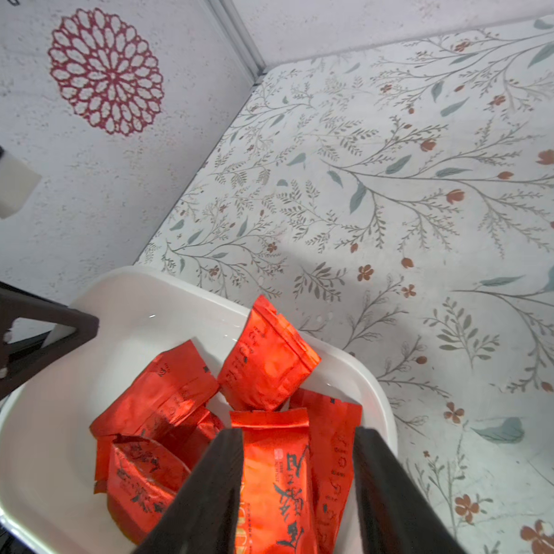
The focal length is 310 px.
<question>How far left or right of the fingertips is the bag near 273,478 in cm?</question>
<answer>Left by 1.5 centimetres.</answer>
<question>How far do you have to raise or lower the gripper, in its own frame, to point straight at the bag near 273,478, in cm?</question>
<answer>Down by 9.7 centimetres.</answer>
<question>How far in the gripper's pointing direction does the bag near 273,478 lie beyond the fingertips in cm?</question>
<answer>5.1 centimetres.</answer>
